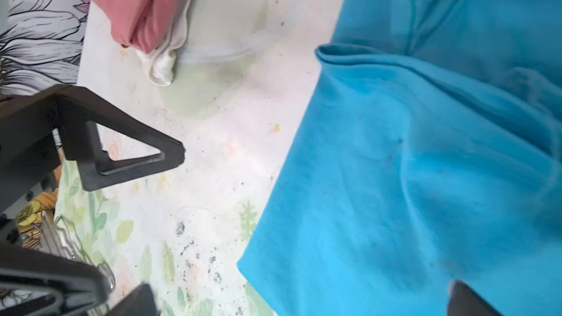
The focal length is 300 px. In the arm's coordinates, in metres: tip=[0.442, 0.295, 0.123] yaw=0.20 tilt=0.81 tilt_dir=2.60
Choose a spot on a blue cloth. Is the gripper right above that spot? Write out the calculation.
Blue cloth: pixel (510, 152)
Where the gripper would land: (381, 241)
Offset right in the picture ~ 0.055 m
Offset up in the picture ~ 0.043 m
Picture right, in the arm's axes = (cos(yaw), sin(yaw)) = (cos(0.20), sin(0.20)) = (0.980, 0.199)
Picture up, in the arm's axes = (-sin(yaw), cos(yaw)) = (-0.199, 0.980)
Move = offset right * picture right + offset up * picture up = 0.055 * (0.980, 0.199) + 0.043 * (-0.199, 0.980) = (0.045, 0.053) m
New position = tip + move = (0.442, 0.295) + (0.045, 0.053) = (0.487, 0.348) m
Length of the move = sqrt(0.045**2 + 0.053**2) = 0.070 m
Lined up (within 0.02 m)? 0.070 >= 0.02, so no
